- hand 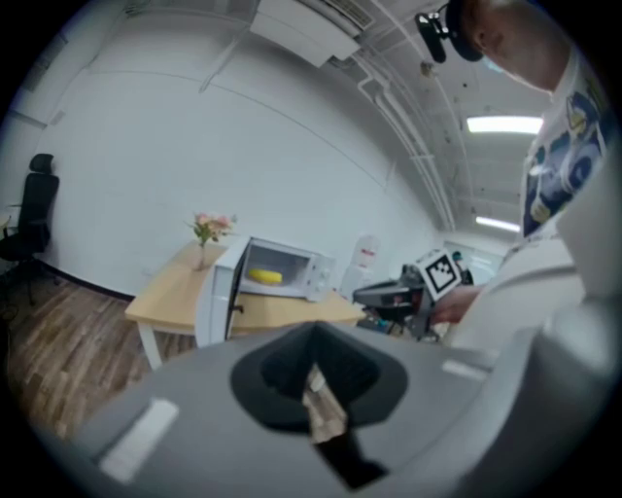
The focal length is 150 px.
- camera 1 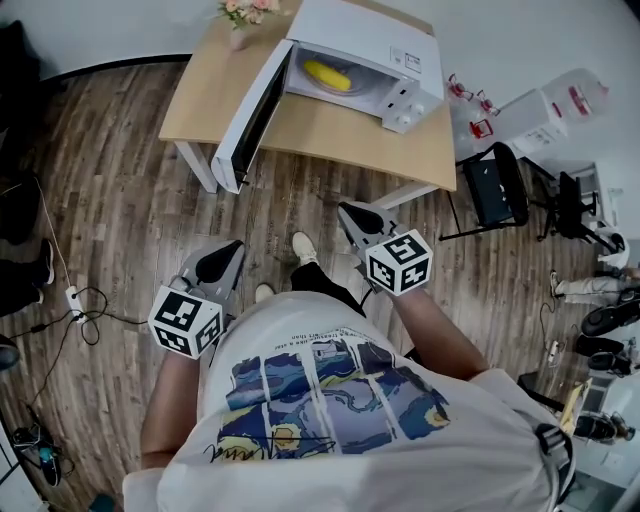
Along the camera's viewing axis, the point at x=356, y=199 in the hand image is 1.86 m out.
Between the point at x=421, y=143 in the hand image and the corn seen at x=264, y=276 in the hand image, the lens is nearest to the corn seen at x=264, y=276 in the hand image.
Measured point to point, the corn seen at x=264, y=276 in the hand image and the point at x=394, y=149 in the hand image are 2.89 m apart.
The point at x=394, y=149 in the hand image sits 2.09 m from the camera.
